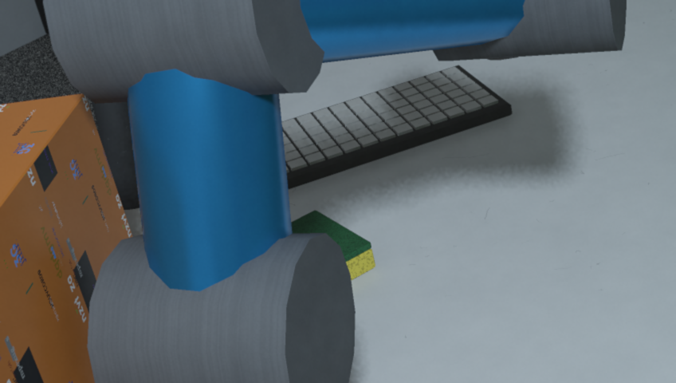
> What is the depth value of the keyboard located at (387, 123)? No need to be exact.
Approximately 116 cm.
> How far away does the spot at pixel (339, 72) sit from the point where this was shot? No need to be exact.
Approximately 134 cm.
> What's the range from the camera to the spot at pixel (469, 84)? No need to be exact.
Approximately 120 cm.
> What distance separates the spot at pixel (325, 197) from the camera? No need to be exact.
Approximately 108 cm.
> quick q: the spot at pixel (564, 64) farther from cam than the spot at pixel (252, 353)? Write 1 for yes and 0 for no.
1
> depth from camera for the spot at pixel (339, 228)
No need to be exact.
Approximately 97 cm.
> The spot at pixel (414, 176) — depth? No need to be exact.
Approximately 108 cm.
